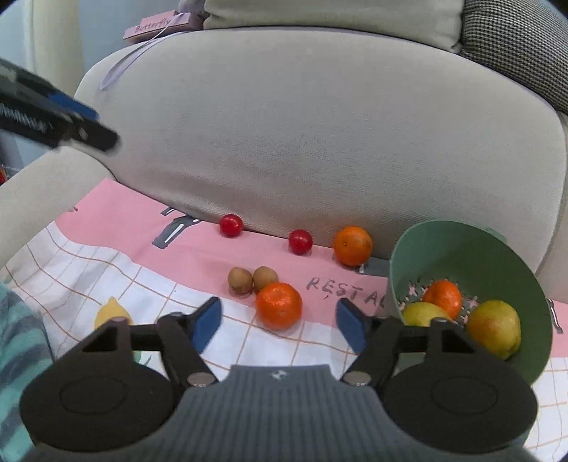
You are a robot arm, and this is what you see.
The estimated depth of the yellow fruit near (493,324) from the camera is eight inches.
